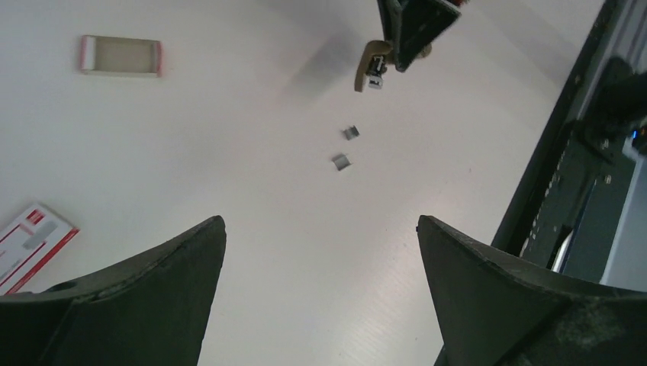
The distance separating the small red-and-white box at [39, 232] from the fingertips is 26.3 cm.
